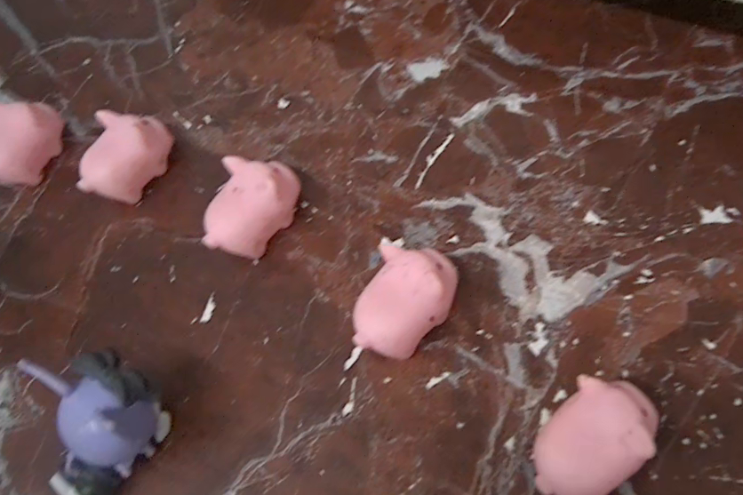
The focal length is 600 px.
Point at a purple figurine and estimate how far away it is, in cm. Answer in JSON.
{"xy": [111, 417], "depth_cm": 21.5}
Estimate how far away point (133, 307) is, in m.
0.28
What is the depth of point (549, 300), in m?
0.25
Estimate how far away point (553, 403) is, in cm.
23.1
